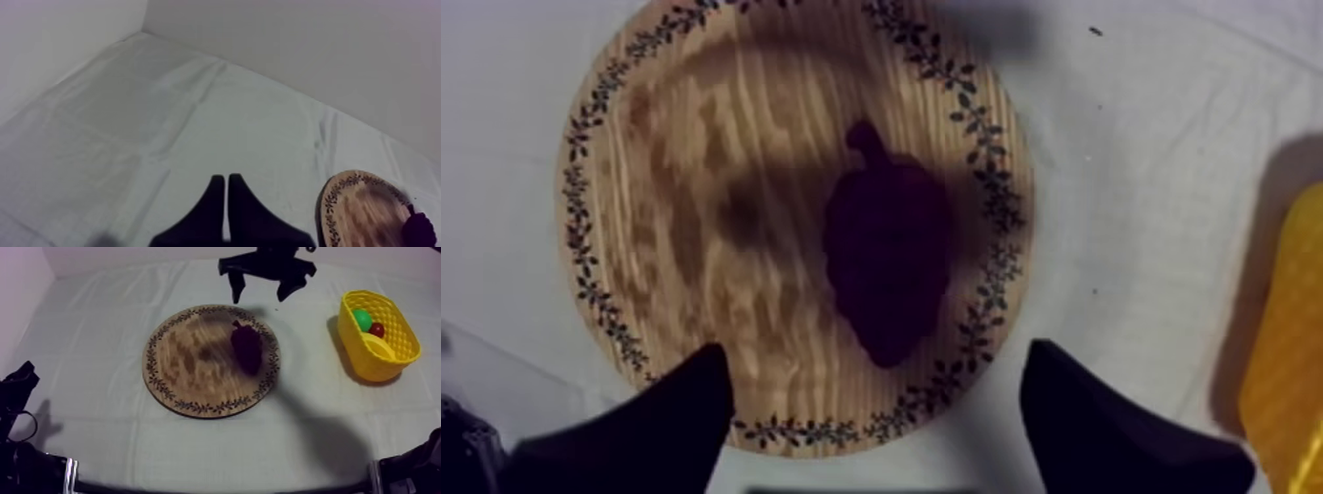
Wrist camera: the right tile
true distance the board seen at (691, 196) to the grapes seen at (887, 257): 5in
